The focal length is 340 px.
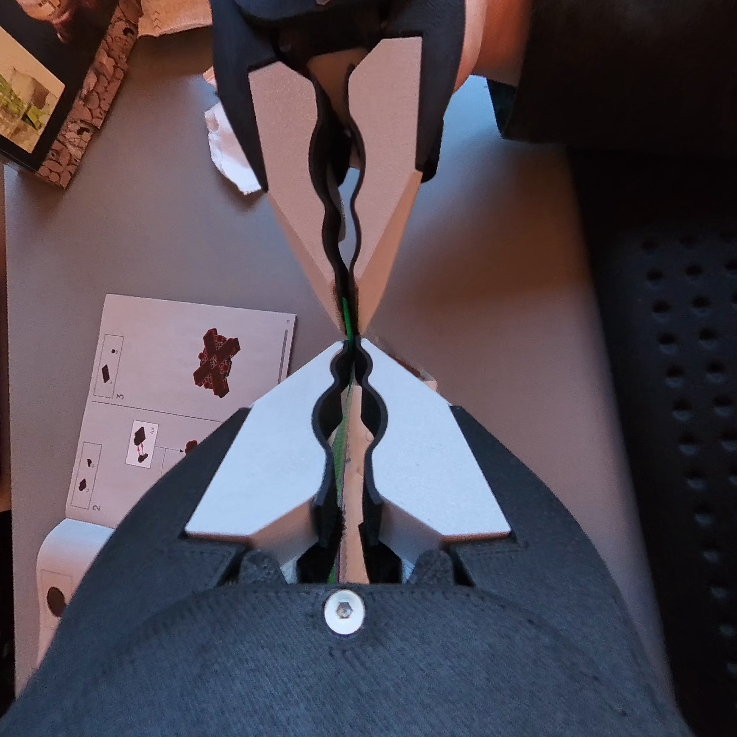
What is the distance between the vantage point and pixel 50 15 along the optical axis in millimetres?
256

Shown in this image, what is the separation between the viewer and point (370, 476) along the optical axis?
0.247 feet

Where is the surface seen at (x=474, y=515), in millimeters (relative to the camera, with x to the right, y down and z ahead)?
(21, 29, 68)

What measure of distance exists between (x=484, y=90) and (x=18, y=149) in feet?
1.244

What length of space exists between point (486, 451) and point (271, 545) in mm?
52

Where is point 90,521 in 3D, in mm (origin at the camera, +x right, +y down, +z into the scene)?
(-235, 131, 277)

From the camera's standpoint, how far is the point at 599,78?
0.197 m

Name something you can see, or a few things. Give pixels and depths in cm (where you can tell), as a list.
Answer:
- torn paper scrap (230, 152)
- printed box (27, 68): 25.5 cm
- green strip (346, 315): 14.2 cm
- grey table (477, 319): 26.5 cm

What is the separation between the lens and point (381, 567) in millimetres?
251

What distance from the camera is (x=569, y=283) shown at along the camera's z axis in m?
0.261

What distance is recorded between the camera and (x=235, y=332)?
0.926ft

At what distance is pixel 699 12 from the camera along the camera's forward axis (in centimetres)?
17.8

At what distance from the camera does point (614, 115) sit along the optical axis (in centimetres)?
21.1

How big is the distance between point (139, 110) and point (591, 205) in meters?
0.396

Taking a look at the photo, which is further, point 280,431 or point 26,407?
point 26,407

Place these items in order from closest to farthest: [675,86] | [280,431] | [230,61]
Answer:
[280,431], [230,61], [675,86]

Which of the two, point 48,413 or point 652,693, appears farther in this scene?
point 48,413

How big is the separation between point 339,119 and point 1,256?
374 millimetres
